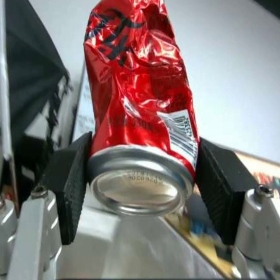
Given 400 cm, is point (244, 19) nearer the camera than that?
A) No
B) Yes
B

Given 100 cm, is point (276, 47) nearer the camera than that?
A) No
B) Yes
A

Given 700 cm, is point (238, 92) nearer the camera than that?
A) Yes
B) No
A

